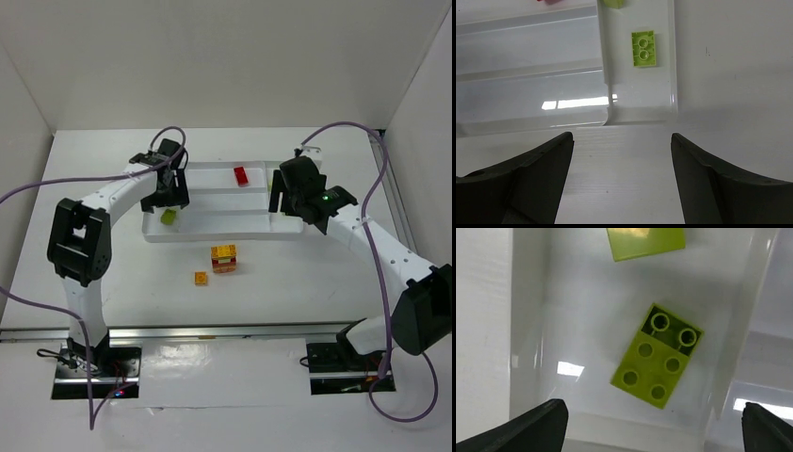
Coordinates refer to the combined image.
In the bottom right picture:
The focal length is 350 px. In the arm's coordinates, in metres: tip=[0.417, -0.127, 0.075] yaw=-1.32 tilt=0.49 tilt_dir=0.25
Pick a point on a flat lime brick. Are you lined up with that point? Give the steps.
Flat lime brick: pixel (657, 355)
Going straight down, the gripper lands at: (653, 373)
Gap right in the picture: about 0.002 m
Gap up in the picture: about 0.010 m
Picture right, in the arm's axes = (cos(yaw), sin(yaw)) = (cos(-1.32), sin(-1.32)) = (0.248, -0.969)
Picture up, in the arm's axes = (-sin(yaw), cos(yaw)) = (0.969, 0.248)
Move = gap right * picture right + gap up * picture up = 0.002 * (0.248, -0.969) + 0.010 * (0.969, 0.248) = (0.010, 0.001) m
Goal = tip + move = (0.417, -0.127) + (0.010, 0.001) = (0.427, -0.126) m
Distance to move = sqrt(0.010^2 + 0.001^2) = 0.010 m
Lined up (within 0.02 m)? 0.010 < 0.02, so yes
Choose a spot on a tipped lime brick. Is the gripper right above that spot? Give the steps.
Tipped lime brick: pixel (645, 229)
Going straight down, the gripper lands at: (653, 373)
Gap right in the picture: about -0.002 m
Gap up in the picture: about 0.071 m
Picture right, in the arm's axes = (cos(yaw), sin(yaw)) = (cos(-1.32), sin(-1.32)) = (0.248, -0.969)
Picture up, in the arm's axes = (-sin(yaw), cos(yaw)) = (0.969, 0.248)
Move = gap right * picture right + gap up * picture up = -0.002 * (0.248, -0.969) + 0.071 * (0.969, 0.248) = (0.068, 0.020) m
Goal = tip + move = (0.417, -0.127) + (0.068, 0.020) = (0.485, -0.107) m
Distance to move = sqrt(0.068^2 + 0.020^2) = 0.071 m
Lined up (within 0.02 m)? 0.071 >= 0.02, so no
